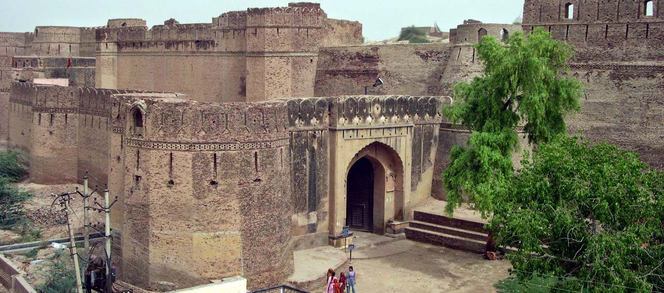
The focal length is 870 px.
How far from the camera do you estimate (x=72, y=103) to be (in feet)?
102

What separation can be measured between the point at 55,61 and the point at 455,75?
21939 mm

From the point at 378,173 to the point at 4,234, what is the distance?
12.0m

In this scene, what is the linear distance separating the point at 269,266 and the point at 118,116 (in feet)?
19.2

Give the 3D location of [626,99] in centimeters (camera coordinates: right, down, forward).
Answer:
(902, -145, 2669)

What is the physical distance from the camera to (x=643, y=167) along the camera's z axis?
17.9 metres

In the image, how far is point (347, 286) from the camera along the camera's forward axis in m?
21.5

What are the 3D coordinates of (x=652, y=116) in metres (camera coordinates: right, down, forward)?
(9.61, -0.91, 26.17)

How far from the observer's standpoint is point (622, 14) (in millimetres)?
26625

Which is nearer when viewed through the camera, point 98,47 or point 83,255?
point 83,255

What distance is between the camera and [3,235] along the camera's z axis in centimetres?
2741

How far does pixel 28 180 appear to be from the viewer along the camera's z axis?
32.5 meters

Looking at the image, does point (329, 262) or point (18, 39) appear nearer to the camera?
point (329, 262)

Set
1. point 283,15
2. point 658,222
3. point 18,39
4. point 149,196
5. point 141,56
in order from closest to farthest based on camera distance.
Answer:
point 658,222 → point 149,196 → point 283,15 → point 141,56 → point 18,39

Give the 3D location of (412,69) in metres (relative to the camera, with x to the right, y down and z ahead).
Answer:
(2.84, -2.75, 30.92)

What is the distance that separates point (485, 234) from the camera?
2488 centimetres

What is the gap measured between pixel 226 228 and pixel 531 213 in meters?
7.05

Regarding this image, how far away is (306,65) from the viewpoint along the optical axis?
32.4 m

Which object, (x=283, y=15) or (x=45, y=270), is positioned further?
(x=283, y=15)

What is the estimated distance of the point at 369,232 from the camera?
89.1 ft

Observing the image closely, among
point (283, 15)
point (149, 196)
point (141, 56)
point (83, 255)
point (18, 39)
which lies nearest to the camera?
point (149, 196)

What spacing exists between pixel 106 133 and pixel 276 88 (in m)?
6.50

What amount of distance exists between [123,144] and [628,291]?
482 inches
